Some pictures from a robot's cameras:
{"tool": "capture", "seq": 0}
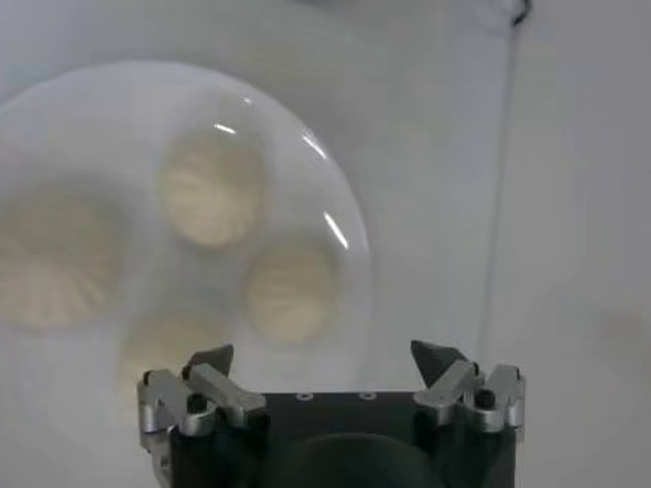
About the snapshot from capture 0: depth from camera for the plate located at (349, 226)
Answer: 0.379 metres
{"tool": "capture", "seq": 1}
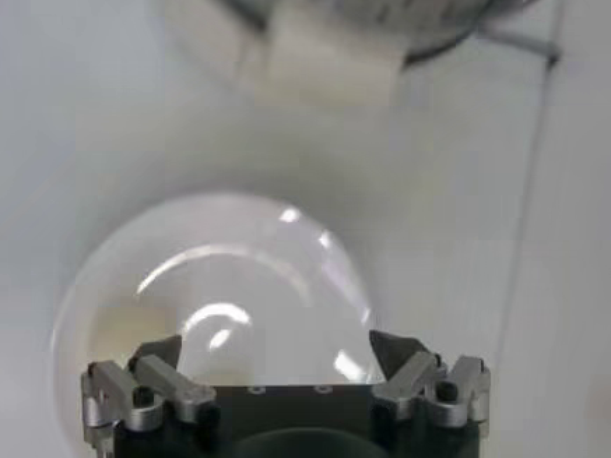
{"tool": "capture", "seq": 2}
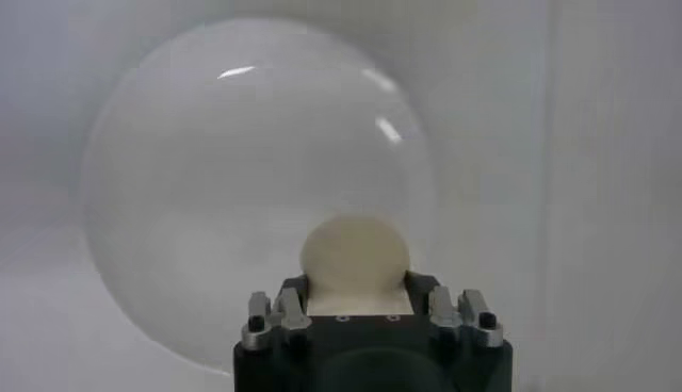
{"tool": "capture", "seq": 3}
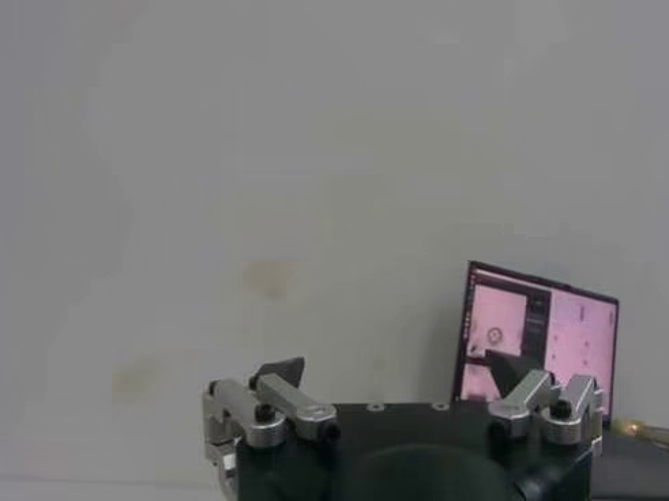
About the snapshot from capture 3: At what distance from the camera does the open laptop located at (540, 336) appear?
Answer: 0.773 metres
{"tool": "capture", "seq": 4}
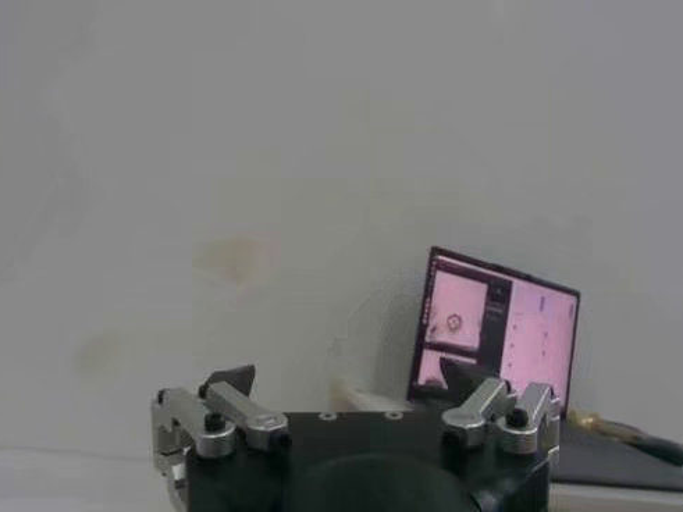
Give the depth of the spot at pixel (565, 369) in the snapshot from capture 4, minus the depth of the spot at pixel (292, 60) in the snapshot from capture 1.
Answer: 0.624 metres
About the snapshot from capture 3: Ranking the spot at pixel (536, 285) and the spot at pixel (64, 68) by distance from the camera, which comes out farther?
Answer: the spot at pixel (536, 285)
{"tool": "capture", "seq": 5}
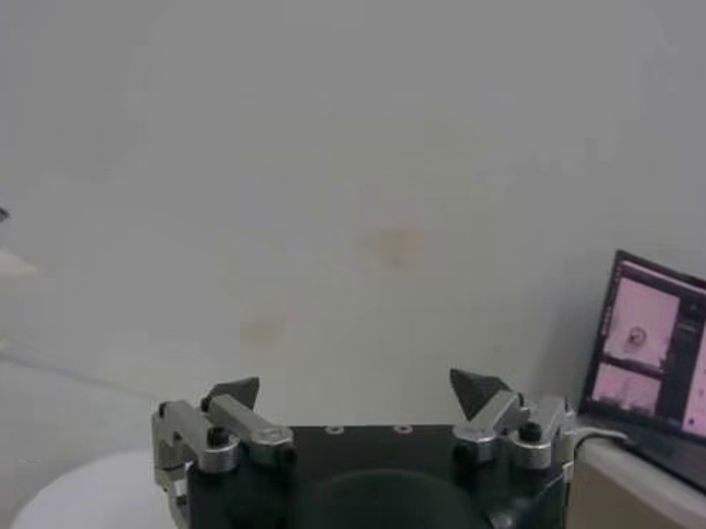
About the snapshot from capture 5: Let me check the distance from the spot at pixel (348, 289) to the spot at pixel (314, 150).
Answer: 0.215 metres
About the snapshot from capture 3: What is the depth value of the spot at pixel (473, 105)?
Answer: 0.841 metres
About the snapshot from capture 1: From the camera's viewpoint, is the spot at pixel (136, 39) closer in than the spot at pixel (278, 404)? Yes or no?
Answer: no
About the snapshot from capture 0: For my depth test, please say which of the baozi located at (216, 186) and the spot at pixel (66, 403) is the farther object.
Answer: the baozi located at (216, 186)
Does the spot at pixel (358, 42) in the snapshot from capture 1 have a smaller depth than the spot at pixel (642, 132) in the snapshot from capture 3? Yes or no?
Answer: yes
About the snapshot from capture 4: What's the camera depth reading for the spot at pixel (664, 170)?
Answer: 1.088 metres
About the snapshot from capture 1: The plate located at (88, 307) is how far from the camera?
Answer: 0.397 metres
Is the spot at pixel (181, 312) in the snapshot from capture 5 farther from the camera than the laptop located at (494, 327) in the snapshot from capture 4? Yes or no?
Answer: no
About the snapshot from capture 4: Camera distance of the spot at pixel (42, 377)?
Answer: 0.620 metres
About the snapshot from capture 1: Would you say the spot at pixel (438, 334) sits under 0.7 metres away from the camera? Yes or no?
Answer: yes
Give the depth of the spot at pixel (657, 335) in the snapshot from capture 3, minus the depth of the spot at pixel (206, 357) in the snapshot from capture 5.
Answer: 0.268 metres
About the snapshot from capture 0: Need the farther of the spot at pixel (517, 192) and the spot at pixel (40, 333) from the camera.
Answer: the spot at pixel (517, 192)
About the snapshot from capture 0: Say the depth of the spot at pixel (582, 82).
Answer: 0.464 metres
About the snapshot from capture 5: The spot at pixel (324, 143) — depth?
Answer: 0.713 metres
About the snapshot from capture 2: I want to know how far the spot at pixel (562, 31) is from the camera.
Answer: 0.412 metres
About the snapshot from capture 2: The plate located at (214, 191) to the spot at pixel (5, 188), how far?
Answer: 0.156 metres
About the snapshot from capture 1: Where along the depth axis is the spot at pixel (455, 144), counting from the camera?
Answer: 0.531 metres
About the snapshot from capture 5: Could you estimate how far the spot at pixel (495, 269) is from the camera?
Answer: 0.771 metres
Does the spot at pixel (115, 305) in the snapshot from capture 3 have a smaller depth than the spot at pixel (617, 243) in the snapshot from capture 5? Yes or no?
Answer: yes
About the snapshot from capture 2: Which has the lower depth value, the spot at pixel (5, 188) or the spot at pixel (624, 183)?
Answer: the spot at pixel (5, 188)
